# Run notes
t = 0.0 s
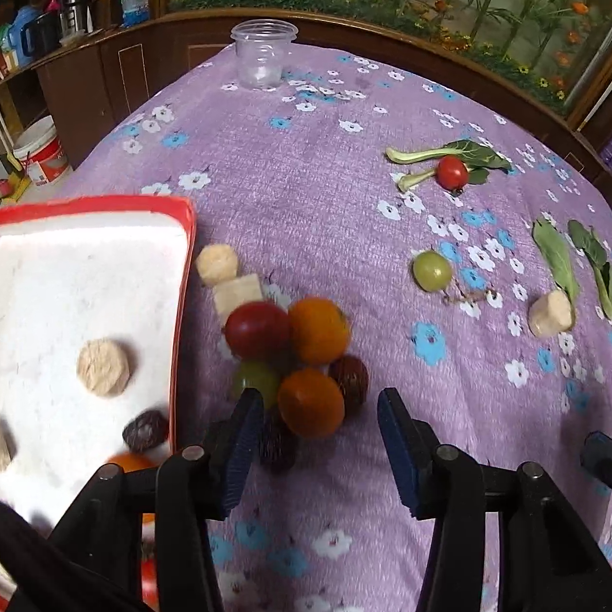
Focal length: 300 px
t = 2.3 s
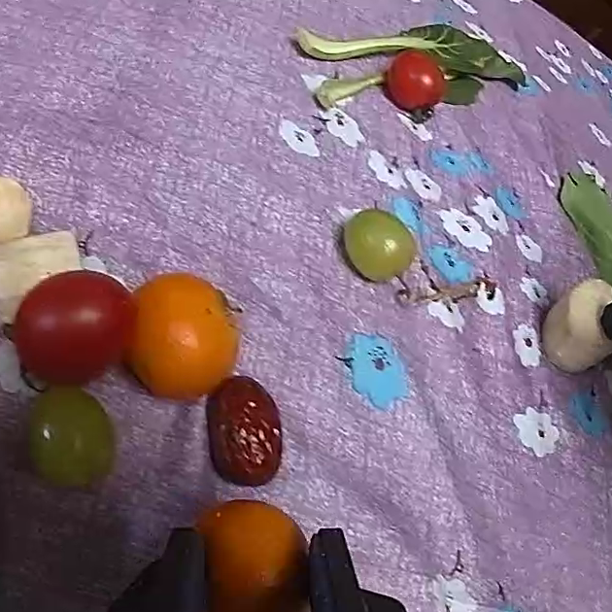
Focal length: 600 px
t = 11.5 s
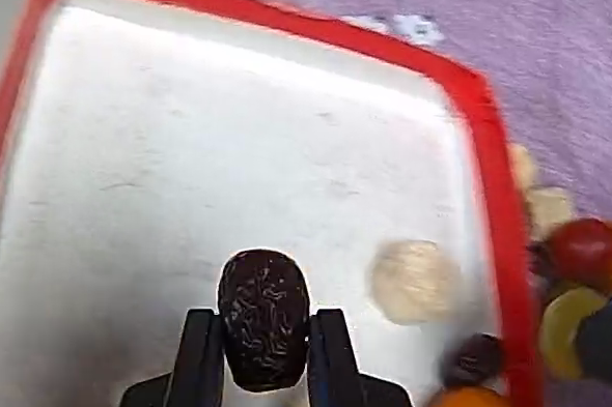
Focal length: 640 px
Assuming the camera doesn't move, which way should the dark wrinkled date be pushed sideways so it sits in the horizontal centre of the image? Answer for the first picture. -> Right.
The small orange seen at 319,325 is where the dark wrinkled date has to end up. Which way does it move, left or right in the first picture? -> Right.
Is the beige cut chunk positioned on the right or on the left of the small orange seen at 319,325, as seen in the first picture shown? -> Left.
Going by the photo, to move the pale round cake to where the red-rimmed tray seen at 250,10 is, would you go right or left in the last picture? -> Left.
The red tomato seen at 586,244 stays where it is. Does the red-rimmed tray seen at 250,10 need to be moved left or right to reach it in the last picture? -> Right.
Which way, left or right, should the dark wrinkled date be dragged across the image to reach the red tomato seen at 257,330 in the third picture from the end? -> Right.
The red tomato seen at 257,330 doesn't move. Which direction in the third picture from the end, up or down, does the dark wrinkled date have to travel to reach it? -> Up.
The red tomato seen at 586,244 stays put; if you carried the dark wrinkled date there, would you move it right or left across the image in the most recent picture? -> Right.
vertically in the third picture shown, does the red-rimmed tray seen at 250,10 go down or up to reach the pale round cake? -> Down.
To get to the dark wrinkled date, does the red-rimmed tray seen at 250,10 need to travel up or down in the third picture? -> Down.
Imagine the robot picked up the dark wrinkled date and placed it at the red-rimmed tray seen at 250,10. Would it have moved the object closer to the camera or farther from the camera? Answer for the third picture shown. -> Farther.
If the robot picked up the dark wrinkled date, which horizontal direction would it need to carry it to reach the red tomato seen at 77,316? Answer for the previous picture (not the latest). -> Left.
